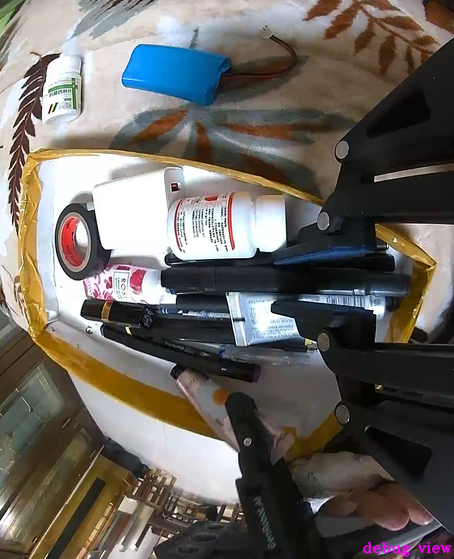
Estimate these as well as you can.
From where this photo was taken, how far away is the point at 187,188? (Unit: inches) 5.5 in
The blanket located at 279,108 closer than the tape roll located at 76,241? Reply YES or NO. YES
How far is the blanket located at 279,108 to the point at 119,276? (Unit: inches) 6.1 in
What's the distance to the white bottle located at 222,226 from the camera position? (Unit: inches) 4.4 in
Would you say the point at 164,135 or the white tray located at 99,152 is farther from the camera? The point at 164,135
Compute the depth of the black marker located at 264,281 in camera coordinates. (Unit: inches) 4.6 in
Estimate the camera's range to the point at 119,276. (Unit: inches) 6.4 in
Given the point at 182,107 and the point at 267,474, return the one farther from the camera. The point at 182,107
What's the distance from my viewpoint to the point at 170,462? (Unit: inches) 65.8 in
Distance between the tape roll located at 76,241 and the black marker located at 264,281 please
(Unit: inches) 6.6 in
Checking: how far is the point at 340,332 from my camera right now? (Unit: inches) 2.9 in
